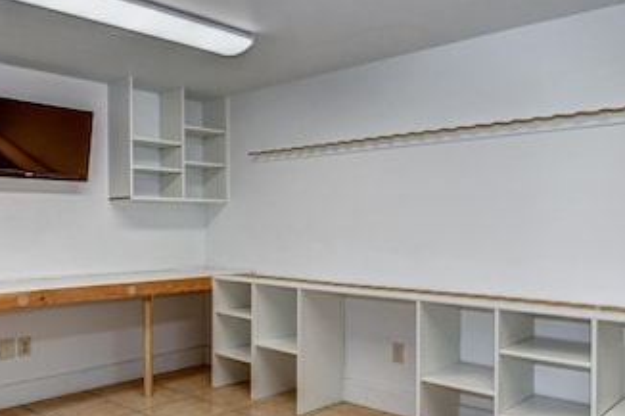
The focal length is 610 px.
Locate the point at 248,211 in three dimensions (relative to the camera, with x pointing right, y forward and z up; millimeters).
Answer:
(-523, 5070, -34)

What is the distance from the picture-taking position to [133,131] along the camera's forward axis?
4.77m

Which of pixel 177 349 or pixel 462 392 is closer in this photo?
pixel 462 392

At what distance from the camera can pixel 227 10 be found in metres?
3.13

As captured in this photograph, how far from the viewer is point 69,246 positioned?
4.60 metres

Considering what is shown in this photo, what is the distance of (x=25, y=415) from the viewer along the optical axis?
408 centimetres

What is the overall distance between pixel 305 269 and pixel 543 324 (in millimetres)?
1830

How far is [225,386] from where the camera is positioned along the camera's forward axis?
4.66 metres

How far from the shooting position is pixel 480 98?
3.57 meters

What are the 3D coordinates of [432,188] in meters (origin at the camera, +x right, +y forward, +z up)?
(0.76, 3.82, 0.12)

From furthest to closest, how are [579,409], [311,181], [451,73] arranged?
[311,181] > [451,73] > [579,409]

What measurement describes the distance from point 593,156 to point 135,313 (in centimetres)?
360

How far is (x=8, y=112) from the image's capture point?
4.11m

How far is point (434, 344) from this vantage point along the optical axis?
3483 mm

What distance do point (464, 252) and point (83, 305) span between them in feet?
9.44

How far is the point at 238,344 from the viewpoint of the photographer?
4.73 m

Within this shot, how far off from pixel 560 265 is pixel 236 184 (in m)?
2.81

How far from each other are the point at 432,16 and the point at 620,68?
3.23ft

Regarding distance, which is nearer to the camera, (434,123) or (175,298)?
(434,123)

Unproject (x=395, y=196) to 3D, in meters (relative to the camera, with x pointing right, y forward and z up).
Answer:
(0.56, 4.02, 0.08)

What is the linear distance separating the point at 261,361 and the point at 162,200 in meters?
1.50

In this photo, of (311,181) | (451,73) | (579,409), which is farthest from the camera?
(311,181)

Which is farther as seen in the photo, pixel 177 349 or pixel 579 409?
pixel 177 349
